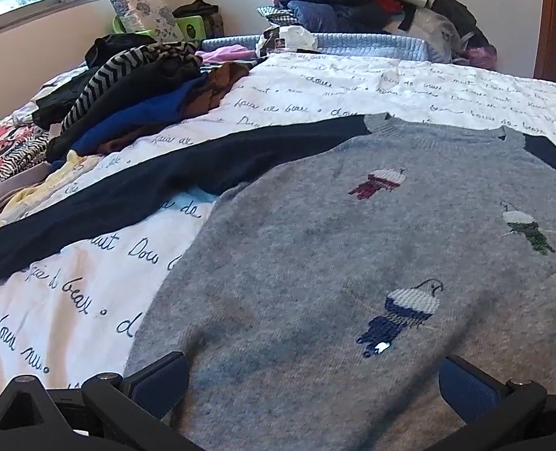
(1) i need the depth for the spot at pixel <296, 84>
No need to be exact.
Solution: ~632 millimetres
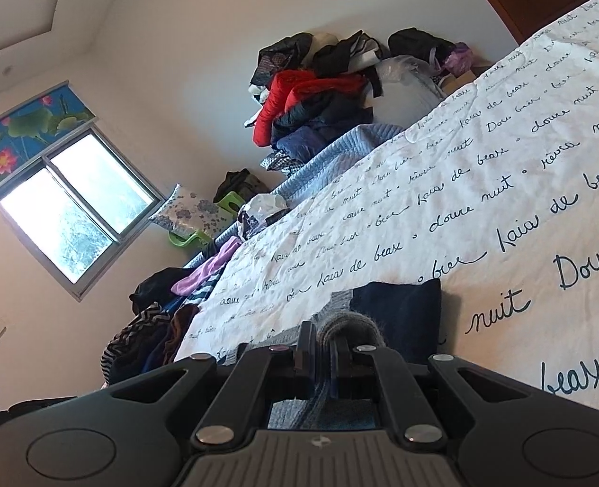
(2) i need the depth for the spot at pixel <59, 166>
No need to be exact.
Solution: ~2221 millimetres
